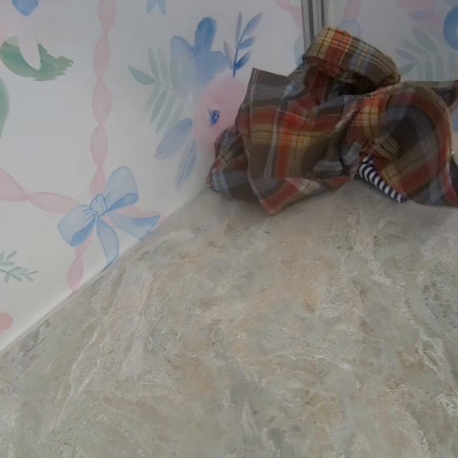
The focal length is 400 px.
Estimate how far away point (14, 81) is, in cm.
47.6
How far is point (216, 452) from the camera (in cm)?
36.6
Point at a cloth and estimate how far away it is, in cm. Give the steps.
Pixel: (335, 113)
Opposite edges: (340, 31), (345, 183)
Size in pixels = sqrt((345 - 340)^2 + (183 - 31)^2) = 152 px
True size: about 19.6 cm
Distance = focal length * true size / size in pixels = 400 * 19.6 / 152 = 51.6 cm
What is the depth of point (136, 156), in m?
0.608
